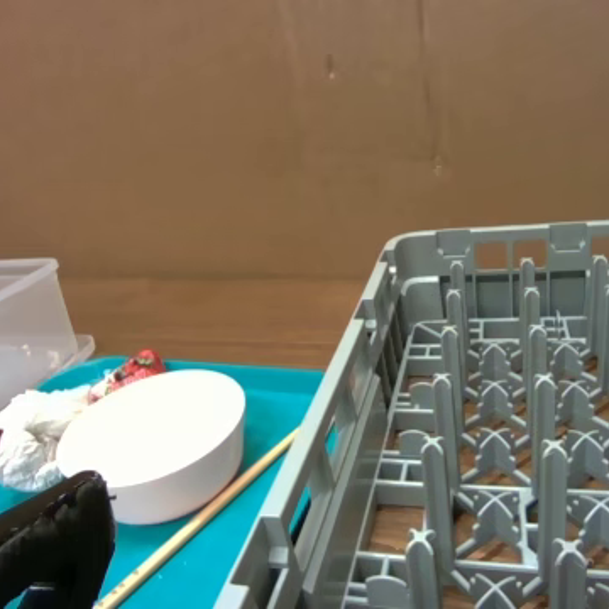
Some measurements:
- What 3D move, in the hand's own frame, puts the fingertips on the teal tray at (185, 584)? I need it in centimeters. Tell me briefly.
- Estimate: 10.3 centimeters left, 19.4 centimeters down and 13.5 centimeters forward.
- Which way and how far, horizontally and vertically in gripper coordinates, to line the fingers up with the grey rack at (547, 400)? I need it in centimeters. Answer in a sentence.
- In the gripper frame, pointing the fingers straight at the grey rack at (547, 400) calls for a shift of 8.8 centimeters right and 8.8 centimeters down.
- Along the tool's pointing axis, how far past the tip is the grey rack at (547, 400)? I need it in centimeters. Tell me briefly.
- Approx. 16.0 centimeters.
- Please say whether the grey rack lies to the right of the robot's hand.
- Yes
